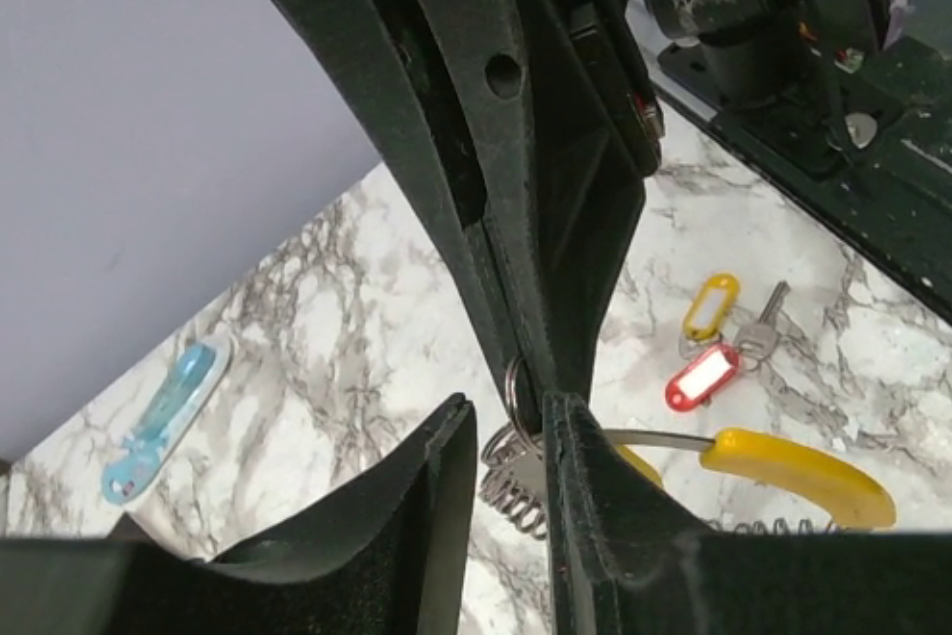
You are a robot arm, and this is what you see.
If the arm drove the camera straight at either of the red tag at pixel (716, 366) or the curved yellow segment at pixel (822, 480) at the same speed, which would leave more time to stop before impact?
The red tag
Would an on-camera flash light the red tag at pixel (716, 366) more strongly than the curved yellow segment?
No
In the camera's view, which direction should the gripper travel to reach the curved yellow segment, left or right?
Right
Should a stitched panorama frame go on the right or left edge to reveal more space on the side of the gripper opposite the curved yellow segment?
Left
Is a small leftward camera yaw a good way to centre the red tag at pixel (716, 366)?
No
